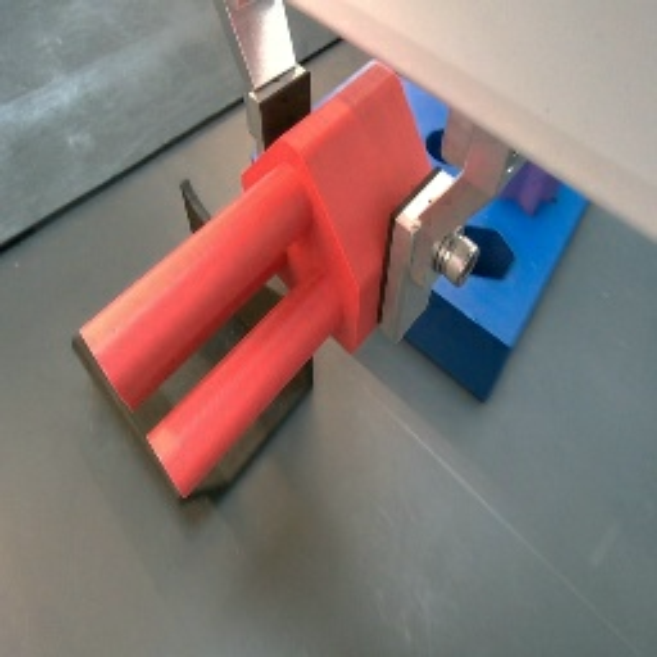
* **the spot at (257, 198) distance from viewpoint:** 114 mm
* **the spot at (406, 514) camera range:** 241 mm
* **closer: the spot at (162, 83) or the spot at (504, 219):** the spot at (504, 219)
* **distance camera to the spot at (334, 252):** 121 mm
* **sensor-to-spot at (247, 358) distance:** 118 mm
